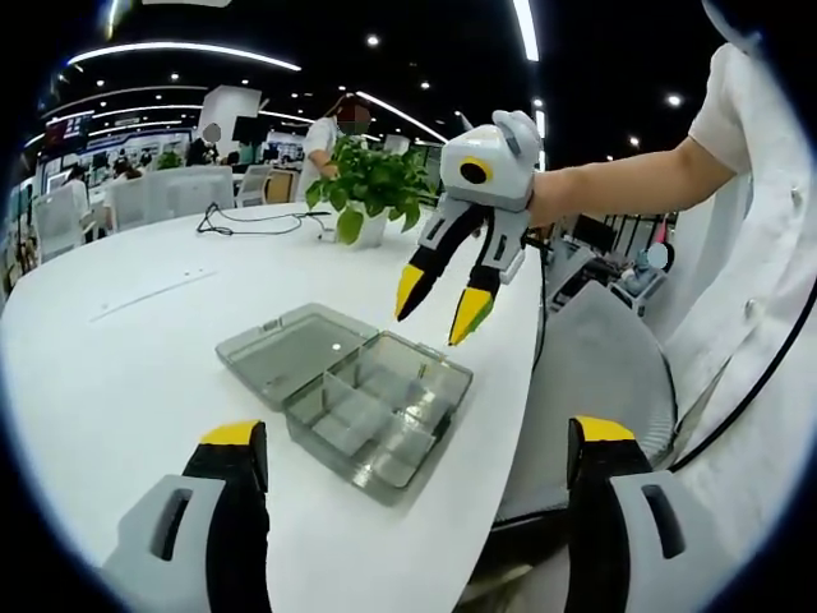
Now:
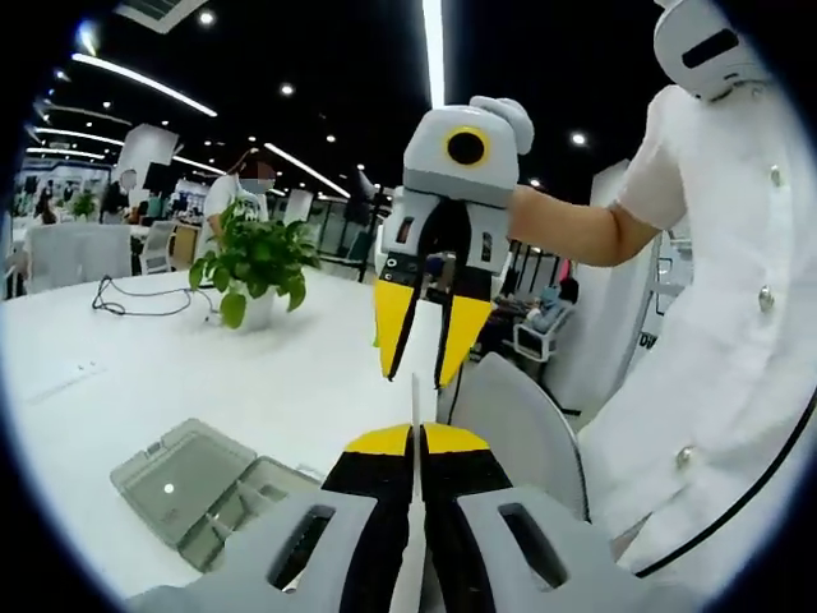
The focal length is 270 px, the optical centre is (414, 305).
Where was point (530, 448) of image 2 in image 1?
[622, 357]
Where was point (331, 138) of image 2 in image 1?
[426, 85]
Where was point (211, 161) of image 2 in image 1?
[300, 112]
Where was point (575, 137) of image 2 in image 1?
[670, 98]
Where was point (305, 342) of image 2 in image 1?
hidden
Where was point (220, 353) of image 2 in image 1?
[335, 262]
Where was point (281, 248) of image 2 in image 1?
[398, 172]
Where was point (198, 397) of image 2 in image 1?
[316, 293]
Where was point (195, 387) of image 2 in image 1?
[313, 286]
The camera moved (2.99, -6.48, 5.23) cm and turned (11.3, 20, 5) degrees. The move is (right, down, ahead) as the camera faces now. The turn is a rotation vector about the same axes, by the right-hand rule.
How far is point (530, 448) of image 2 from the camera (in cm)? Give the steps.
Match in image 1: (622, 357)
Lens distortion: too large to triangulate
Depth by eye ≈ 26.2 cm
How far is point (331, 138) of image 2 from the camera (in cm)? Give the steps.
Match in image 1: (426, 85)
Lens distortion: too large to triangulate
Depth by eye ≈ 381.0 cm
